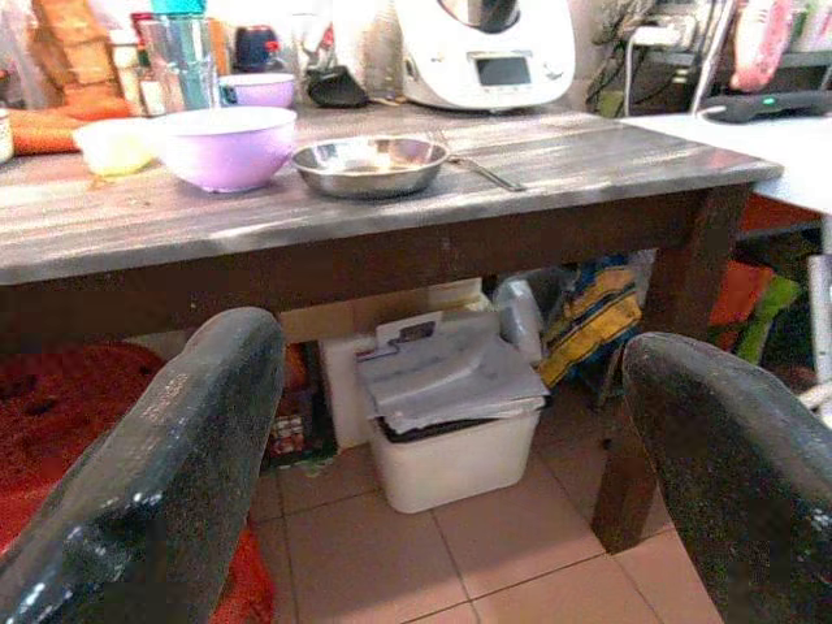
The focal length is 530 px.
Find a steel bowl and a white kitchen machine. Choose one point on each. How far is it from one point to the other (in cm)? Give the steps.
Steel bowl: at (406, 172), depth ≈ 45.8 cm
White kitchen machine: at (475, 55), depth ≈ 84.0 cm
Difference in the image plane ≈ 30.9 cm
Depth difference = 84.0 − 45.8 = 38.2 cm
Distance = √(difference in the image plane² + depth difference²) = √(30.9² + 38.2²) = 49.1 cm
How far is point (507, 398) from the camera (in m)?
0.941
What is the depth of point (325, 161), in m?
0.543
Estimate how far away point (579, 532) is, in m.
0.989
